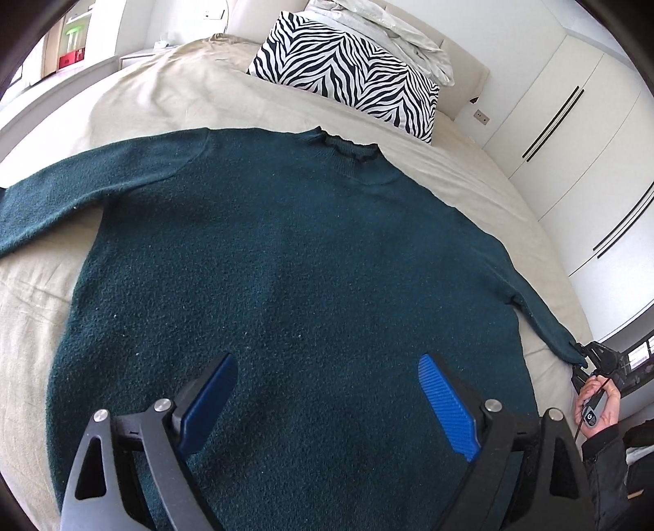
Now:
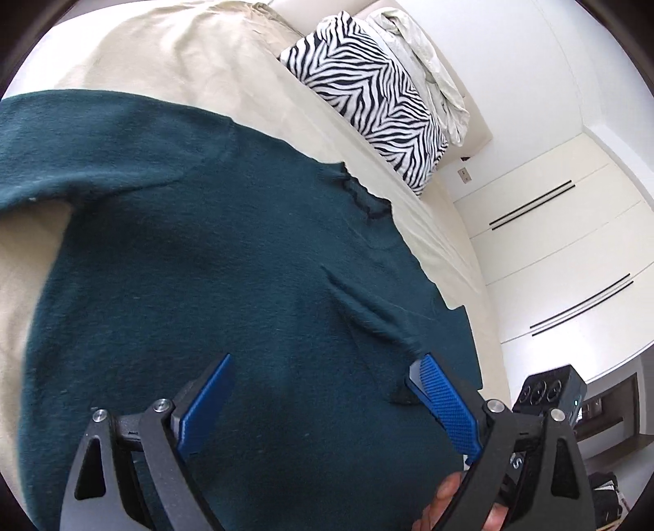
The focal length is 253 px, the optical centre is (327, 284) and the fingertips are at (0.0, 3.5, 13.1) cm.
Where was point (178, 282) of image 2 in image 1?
[179, 232]
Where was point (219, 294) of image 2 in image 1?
[212, 235]
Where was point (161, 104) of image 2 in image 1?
[151, 138]
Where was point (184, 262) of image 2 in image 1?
[182, 219]
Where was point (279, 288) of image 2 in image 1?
[266, 224]
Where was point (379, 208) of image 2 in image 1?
[369, 153]
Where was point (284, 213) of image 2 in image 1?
[267, 175]
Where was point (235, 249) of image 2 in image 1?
[224, 206]
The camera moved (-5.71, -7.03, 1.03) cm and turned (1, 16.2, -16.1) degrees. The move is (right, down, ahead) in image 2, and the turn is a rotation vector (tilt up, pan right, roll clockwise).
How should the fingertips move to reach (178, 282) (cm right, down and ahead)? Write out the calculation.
Same point in image 1: (179, 232)
Lens distortion: too large to triangulate
Depth by eye ≈ 11.7 cm
Right of the camera ≈ -7.9 cm
Down from the camera ≈ -0.1 cm
From the fingertips = (right, down, depth) - fingertips = (-7.9, -0.1, 11.7) - (0.0, 3.5, 13.1) = (-7.9, -3.6, -1.4) cm
Between the fingers? no
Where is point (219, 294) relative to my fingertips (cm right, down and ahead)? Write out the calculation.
Same point in image 1: (212, 235)
Lens distortion: too large to triangulate
Depth by eye ≈ 13.4 cm
Right of the camera ≈ -6.1 cm
Down from the camera ≈ 0.6 cm
From the fingertips = (right, down, depth) - fingertips = (-6.1, 0.6, 13.4) - (0.0, 3.5, 13.1) = (-6.1, -2.9, 0.3) cm
Between the fingers? no
